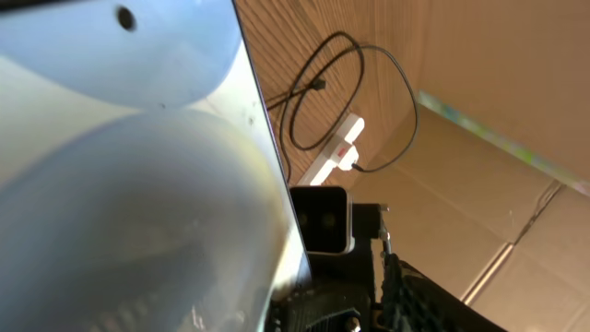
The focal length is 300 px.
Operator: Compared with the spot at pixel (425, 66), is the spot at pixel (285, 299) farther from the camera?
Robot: no
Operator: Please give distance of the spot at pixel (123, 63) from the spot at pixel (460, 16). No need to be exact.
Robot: Estimated: 670 millimetres.
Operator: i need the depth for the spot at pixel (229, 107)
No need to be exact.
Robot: The camera is 72 millimetres from the spot at pixel (229, 107).
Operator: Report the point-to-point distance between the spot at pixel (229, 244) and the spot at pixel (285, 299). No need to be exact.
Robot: Somewhere around 36 millimetres.
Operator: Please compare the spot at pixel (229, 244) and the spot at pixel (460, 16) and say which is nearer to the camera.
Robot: Should be the spot at pixel (229, 244).
